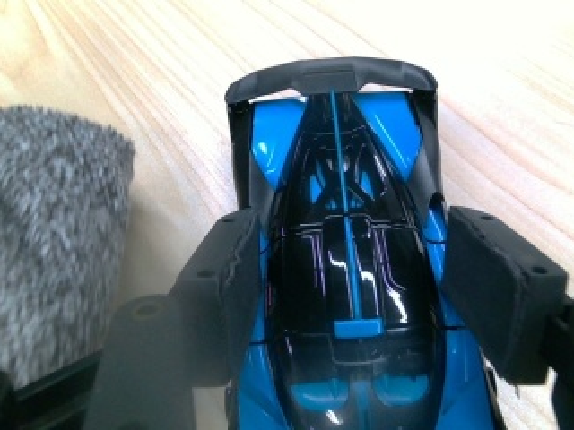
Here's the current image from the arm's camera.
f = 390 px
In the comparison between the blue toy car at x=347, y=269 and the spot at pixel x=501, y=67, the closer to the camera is the blue toy car at x=347, y=269.
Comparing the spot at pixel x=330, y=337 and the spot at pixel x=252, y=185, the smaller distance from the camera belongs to the spot at pixel x=330, y=337.
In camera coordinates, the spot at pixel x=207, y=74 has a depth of 0.180m.
